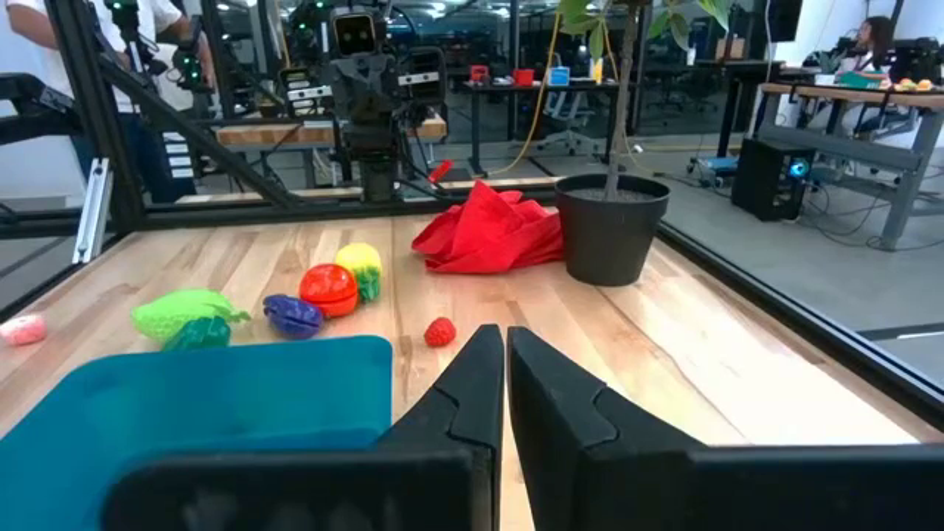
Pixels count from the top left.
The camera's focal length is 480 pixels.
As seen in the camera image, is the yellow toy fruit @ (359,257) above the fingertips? yes
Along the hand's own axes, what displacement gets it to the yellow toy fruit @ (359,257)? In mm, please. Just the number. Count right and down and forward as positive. [-122, 110, 355]
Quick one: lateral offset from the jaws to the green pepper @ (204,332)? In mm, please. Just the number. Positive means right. -206
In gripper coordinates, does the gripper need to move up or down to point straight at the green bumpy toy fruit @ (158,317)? down
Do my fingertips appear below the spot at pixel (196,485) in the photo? no
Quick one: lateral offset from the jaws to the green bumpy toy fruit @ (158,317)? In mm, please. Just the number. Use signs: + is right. -251
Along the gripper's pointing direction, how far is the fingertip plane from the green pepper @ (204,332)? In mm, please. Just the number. 212
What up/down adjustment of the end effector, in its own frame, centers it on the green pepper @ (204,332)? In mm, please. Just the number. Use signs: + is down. 116
